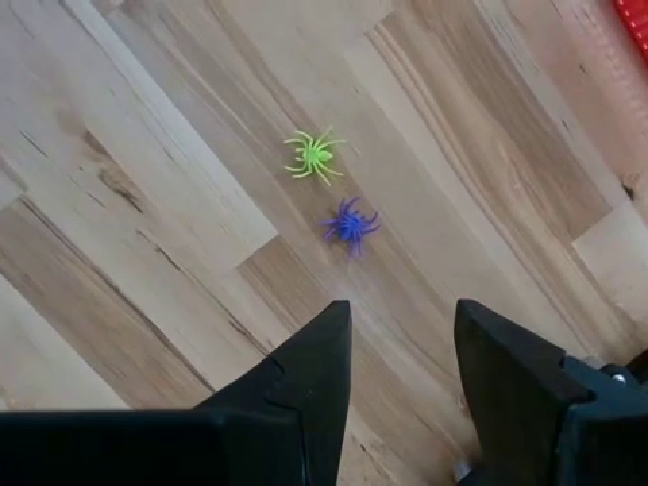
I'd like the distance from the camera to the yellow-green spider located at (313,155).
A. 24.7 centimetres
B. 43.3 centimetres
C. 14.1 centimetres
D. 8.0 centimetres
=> A
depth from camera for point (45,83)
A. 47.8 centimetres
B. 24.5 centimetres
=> B
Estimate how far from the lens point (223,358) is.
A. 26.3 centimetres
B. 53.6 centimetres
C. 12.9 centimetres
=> A
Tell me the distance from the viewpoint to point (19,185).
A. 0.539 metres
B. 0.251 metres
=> B
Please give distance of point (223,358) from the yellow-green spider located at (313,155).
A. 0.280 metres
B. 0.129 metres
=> B
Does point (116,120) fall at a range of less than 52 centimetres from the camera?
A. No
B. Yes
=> B
